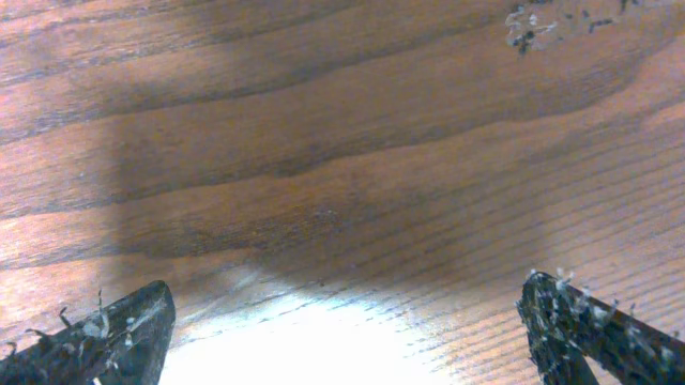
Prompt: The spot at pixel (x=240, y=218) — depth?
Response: About 107 mm

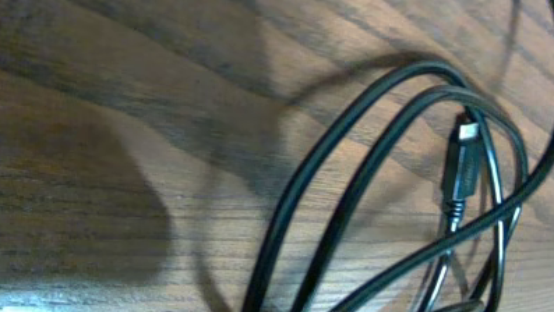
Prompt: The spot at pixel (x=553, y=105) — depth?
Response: About 194 mm

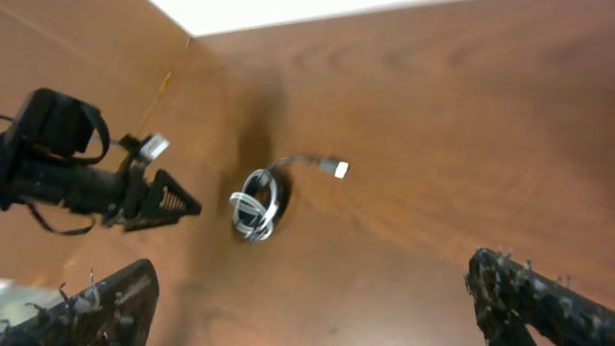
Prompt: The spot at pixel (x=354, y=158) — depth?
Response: About 418 mm

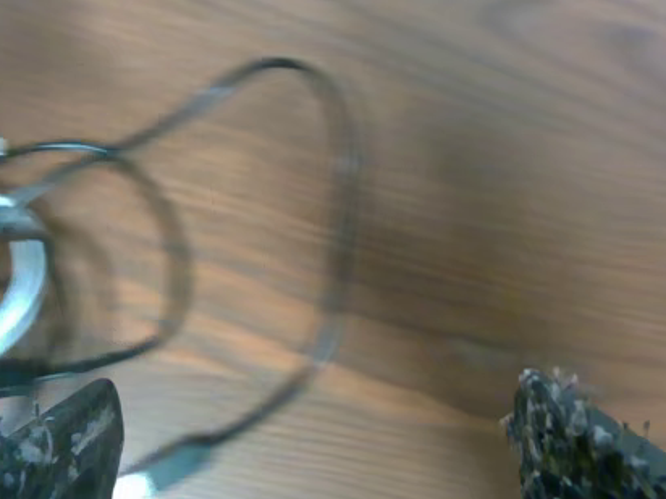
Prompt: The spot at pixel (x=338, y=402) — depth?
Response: About 259 mm

